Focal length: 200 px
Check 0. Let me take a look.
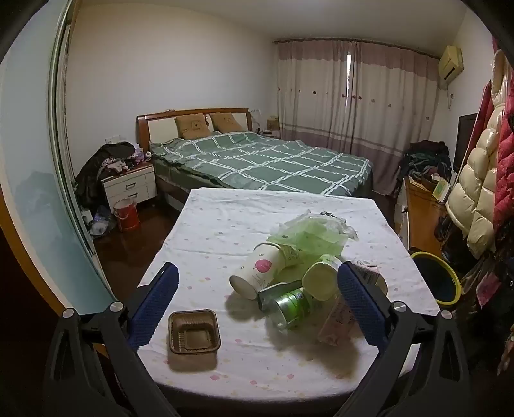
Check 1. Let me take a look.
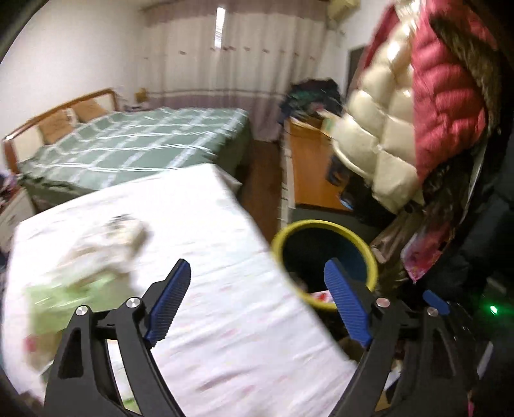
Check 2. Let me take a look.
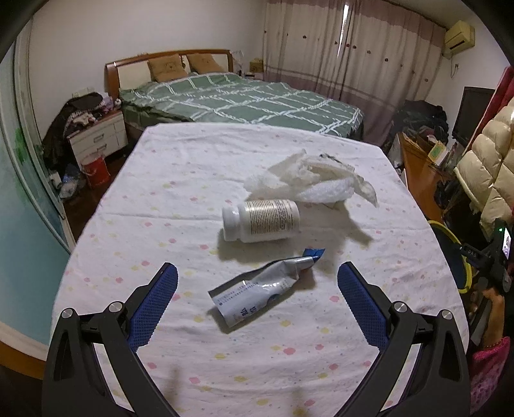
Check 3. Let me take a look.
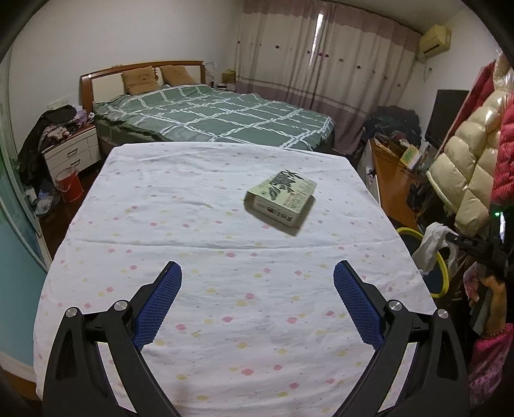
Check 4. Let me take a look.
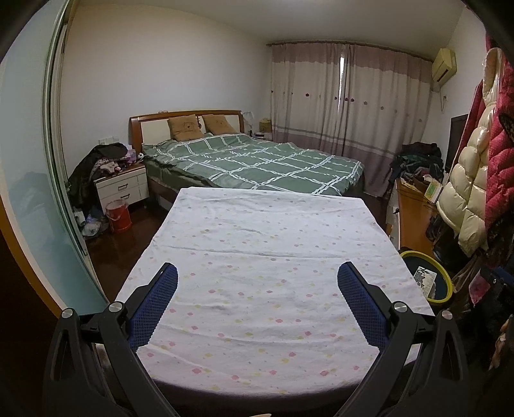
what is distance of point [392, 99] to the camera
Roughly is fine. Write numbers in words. Two thousand eighty-seven millimetres.
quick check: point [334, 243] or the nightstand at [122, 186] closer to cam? Point [334, 243].
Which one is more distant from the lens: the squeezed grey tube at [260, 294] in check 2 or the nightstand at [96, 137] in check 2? The nightstand.
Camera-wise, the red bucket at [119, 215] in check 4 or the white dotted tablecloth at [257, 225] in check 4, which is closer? The white dotted tablecloth.
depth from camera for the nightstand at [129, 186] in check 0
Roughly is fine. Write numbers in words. One thousand six hundred eighty-two millimetres.
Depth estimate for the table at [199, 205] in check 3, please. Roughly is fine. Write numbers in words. Three hundred eight millimetres.
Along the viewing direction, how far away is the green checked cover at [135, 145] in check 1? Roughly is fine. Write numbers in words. One thousand one hundred fifty-one millimetres.
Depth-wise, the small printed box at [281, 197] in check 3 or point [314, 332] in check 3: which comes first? Point [314, 332] in check 3.
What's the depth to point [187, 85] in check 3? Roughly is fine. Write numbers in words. Two thousand eighty-two millimetres.
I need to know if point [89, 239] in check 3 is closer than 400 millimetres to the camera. Yes.
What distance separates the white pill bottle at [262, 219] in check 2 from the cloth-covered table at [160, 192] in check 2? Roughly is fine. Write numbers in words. One hundred seventy-two millimetres.
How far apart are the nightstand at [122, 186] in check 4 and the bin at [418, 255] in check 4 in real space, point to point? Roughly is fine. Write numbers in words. Two thousand two hundred forty-two millimetres.
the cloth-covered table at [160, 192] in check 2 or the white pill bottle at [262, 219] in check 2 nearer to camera The white pill bottle.
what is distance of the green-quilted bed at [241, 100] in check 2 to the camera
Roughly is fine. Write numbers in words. One thousand three hundred eighty-five millimetres.
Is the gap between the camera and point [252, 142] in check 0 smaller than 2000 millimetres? No.
